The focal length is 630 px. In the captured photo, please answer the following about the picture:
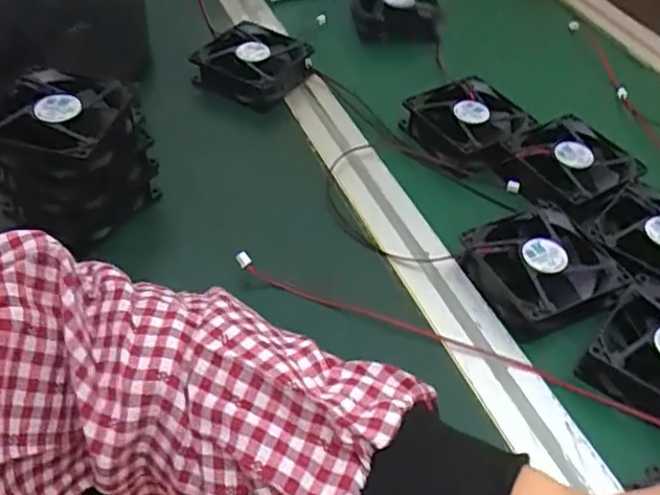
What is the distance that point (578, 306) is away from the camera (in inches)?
15.26

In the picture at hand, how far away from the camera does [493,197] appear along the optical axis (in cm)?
49.0

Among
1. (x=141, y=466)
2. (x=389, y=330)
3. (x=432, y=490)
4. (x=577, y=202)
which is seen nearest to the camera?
(x=141, y=466)

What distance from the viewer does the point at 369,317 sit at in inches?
15.45

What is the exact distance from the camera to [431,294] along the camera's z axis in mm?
408

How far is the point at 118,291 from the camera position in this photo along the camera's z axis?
10.23 inches

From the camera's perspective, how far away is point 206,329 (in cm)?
25.3

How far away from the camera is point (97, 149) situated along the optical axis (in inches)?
14.83

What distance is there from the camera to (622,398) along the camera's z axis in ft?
1.18

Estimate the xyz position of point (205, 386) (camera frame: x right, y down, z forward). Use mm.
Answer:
(-48, 54, 238)

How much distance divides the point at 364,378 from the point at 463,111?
0.32 metres

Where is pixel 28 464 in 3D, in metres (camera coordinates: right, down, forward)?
(-0.120, 0.087, 0.242)

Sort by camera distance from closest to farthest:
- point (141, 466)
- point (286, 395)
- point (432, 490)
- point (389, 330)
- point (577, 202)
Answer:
point (286, 395)
point (141, 466)
point (432, 490)
point (389, 330)
point (577, 202)

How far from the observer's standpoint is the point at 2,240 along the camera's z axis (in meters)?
0.25

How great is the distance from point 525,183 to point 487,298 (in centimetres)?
12.5

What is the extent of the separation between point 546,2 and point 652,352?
0.43m

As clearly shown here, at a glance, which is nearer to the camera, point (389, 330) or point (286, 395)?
point (286, 395)

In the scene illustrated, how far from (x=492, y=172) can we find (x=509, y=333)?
0.470 ft

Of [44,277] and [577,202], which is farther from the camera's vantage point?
[577,202]

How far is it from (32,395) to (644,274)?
356 mm

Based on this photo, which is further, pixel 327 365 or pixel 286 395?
pixel 327 365

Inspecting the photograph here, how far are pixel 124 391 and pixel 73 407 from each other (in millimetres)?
40

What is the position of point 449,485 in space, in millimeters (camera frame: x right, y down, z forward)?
(54, 108, 282)
